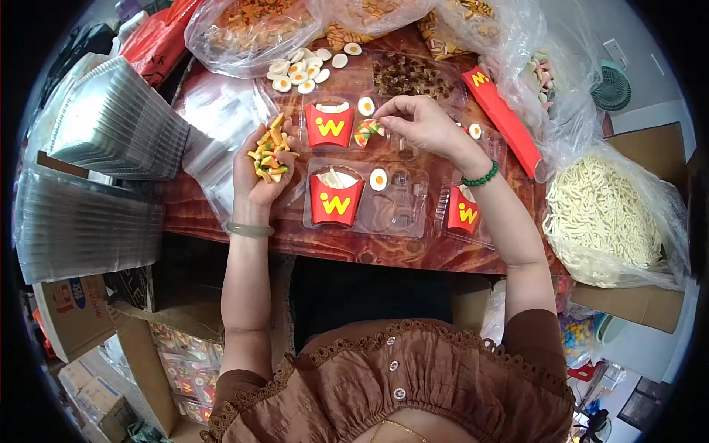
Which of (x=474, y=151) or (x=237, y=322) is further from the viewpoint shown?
(x=237, y=322)

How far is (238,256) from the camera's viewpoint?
0.28 meters

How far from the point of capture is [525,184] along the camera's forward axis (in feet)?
1.40

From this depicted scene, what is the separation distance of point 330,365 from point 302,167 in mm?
296

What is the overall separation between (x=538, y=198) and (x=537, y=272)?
304 millimetres

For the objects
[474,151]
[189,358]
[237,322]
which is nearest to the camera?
[474,151]

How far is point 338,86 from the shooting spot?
357 millimetres

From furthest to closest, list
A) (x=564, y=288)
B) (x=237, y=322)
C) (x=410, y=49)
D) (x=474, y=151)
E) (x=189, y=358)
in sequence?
(x=564, y=288) > (x=189, y=358) > (x=410, y=49) > (x=237, y=322) > (x=474, y=151)

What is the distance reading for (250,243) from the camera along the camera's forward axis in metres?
0.28

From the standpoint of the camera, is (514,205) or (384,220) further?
(384,220)

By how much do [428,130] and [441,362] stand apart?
0.874 ft

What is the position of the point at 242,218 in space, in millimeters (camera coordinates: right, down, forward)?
(-158, -10, 275)

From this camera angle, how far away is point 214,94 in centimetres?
32.6

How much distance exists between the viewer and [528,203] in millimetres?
430

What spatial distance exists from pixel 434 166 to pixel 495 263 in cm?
25.3

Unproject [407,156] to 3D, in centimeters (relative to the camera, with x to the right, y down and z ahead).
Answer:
(8.3, -12.2, 37.8)

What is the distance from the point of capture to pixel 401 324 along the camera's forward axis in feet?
0.81

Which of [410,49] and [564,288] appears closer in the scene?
[410,49]

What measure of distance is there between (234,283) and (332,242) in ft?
0.55

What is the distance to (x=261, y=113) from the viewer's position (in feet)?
1.11

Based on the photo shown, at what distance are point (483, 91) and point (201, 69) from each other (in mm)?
617

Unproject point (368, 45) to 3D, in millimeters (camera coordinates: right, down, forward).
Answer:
(17, -380, 363)

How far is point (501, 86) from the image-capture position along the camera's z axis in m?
0.33
